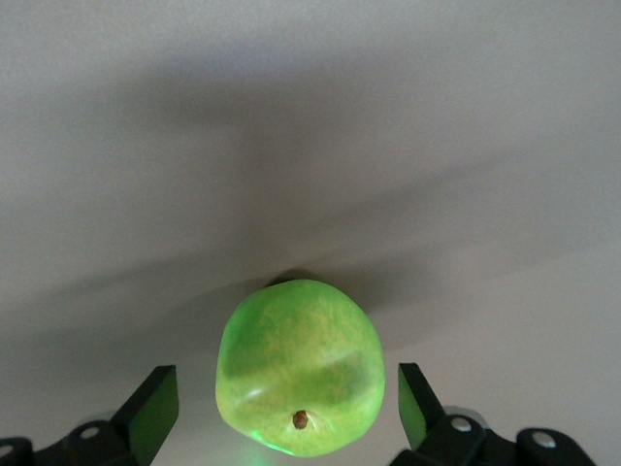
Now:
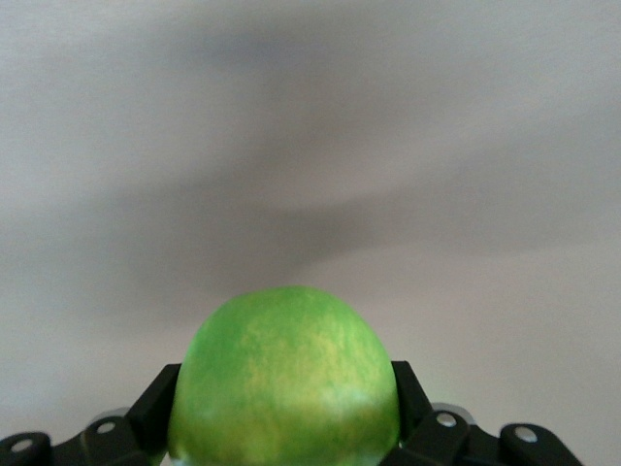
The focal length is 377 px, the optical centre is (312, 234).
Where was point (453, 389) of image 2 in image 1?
[225, 438]
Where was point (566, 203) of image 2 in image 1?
[208, 156]
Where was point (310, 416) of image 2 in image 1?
moved
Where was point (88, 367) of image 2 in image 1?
out of view
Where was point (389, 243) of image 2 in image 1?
[0, 241]
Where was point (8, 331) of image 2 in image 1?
out of view
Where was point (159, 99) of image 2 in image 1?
out of view
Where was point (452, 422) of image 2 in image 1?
on the gripper
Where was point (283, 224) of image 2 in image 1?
out of view
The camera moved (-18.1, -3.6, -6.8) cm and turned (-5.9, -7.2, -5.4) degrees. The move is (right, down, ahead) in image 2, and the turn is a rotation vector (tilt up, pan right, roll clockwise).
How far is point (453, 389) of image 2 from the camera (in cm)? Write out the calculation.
Same point in image 1: (225, 438)
Lens distortion: small
Without the rotation = (225, 438) rotated by (5.9, 7.2, 5.4) degrees = (261, 380)
Disparity in x = 261 − 453 = -192 px
Pixels from centre = 261 − 312 = -51 px
Depth = (focal length × move right − pixels from centre × move ahead) / disparity = (377 × (-18.1) − (-51) × (-6.8)) / (-192) = (-6823.7 − 346.8) / (-192) = -7170.5 / (-192) = 37.3 cm
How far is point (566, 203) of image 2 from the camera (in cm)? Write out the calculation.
Same point in image 1: (208, 156)
Lens distortion: small
Without the rotation = (208, 156) rotated by (5.9, 7.2, 5.4) degrees = (265, 110)
Disparity in x = 265 − 566 = -301 px
Pixels from centre = 265 − 312 = -47 px
Depth = (focal length × move right − pixels from centre × move ahead) / disparity = (377 × (-18.1) − (-47) × (-6.8)) / (-301) = (-6823.7 − 319.6) / (-301) = -7143.3 / (-301) = 23.7 cm
